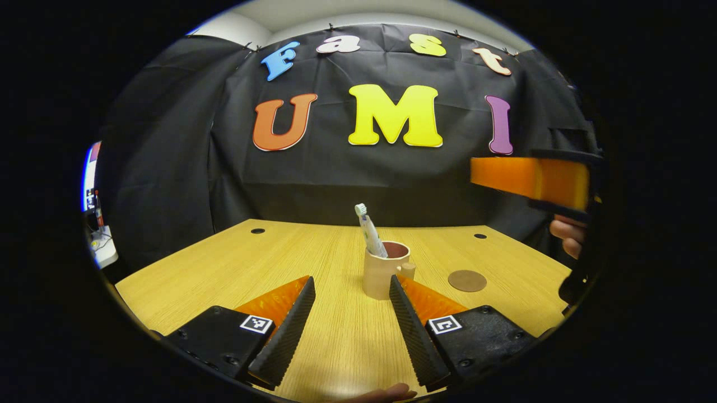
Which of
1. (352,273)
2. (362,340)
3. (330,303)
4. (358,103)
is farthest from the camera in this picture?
(358,103)

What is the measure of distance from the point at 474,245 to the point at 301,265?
18.36 inches

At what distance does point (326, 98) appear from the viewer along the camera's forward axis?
56.5 cm

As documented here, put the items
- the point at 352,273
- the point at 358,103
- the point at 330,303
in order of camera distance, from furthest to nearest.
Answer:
the point at 358,103
the point at 352,273
the point at 330,303

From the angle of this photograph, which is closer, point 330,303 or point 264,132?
point 330,303

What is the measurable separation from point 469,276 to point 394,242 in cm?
18.9

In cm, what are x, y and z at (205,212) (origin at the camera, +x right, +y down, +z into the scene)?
(-65.3, 3.2, 58.1)

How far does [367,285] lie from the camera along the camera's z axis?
0.26 metres

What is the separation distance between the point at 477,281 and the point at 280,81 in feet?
3.40

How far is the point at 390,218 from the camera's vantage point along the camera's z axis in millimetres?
623

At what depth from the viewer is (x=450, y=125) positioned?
0.52 m

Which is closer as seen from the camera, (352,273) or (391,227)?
(352,273)

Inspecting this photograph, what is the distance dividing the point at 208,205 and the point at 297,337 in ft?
2.65

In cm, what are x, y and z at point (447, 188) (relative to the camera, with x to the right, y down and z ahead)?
(33.0, -6.9, 58.0)

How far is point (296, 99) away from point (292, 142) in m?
0.22

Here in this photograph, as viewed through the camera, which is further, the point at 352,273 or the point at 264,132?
the point at 264,132

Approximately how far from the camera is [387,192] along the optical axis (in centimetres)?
59.9

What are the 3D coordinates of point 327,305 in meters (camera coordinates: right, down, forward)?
(-0.042, 0.172, 0.231)

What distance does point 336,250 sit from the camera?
432mm

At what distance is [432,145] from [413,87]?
276 millimetres

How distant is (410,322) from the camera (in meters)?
0.08

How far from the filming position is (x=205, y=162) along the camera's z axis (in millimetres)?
557

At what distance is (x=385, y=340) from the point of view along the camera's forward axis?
162mm
